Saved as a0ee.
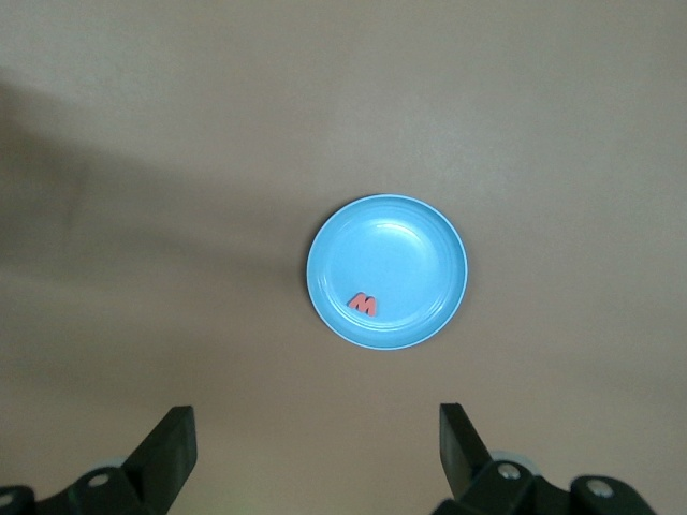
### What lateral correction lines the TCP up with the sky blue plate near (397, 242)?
Right: 0.079 m.

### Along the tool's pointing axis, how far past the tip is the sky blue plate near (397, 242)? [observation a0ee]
0.363 m.

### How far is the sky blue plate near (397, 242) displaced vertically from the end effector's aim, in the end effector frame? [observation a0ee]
Up: 0.038 m.

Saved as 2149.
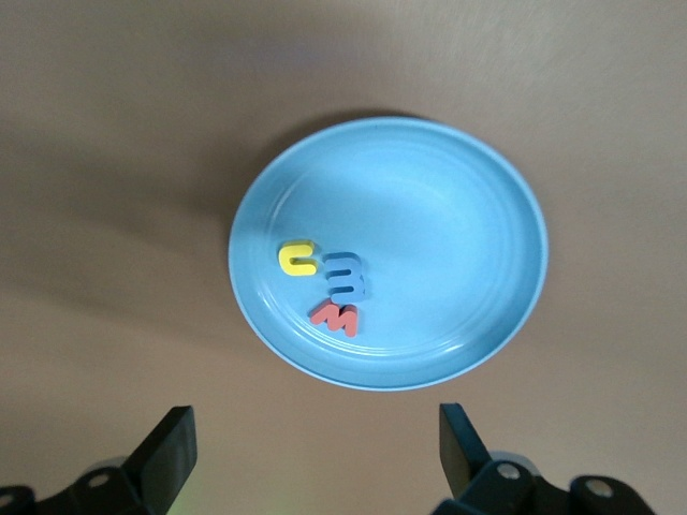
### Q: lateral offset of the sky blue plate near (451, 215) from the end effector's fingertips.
Right: 0.078 m.

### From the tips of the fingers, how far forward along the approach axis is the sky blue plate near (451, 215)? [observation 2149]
0.105 m.

